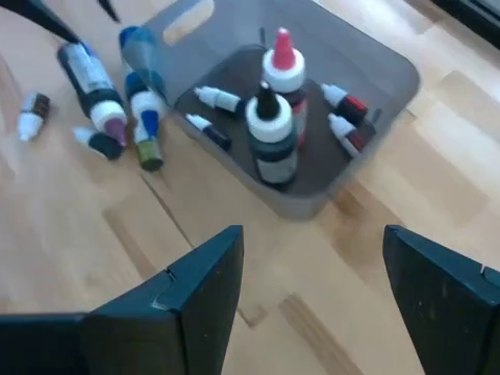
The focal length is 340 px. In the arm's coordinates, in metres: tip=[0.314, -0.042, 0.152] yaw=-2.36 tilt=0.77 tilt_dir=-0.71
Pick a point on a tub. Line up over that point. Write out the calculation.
Tub: at (199, 71)
Spot straight below the gripper: (319, 297)
Error right in the picture: about -0.111 m
Error up in the picture: about 0.210 m
Picture right, in the arm's axes = (cos(yaw), sin(yaw)) = (cos(-2.36), sin(-2.36)) = (-0.710, -0.704)
Picture up, in the arm's axes = (-sin(yaw), cos(yaw)) = (0.704, -0.710)
Move = error right * picture right + error up * picture up = -0.111 * (-0.710, -0.704) + 0.210 * (0.704, -0.710) = (0.227, -0.071) m
Target = tip + move = (0.314, -0.042) + (0.227, -0.071) = (0.541, -0.113) m
Length of the move = sqrt(0.227^2 + (-0.071)^2) = 0.238 m
Already lined up (within 0.02 m)? 0.238 >= 0.02, so no
